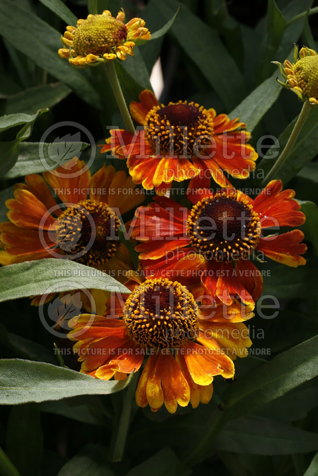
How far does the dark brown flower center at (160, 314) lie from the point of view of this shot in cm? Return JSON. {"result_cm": 24.1}
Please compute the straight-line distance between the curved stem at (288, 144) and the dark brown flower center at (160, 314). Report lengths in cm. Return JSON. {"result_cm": 6.6}
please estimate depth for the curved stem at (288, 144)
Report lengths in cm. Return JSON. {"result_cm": 24.9}
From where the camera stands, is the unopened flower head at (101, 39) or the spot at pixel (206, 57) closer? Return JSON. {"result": "unopened flower head at (101, 39)"}
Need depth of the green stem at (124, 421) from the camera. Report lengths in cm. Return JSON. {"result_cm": 25.6}
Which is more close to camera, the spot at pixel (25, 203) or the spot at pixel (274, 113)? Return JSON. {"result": "spot at pixel (25, 203)"}
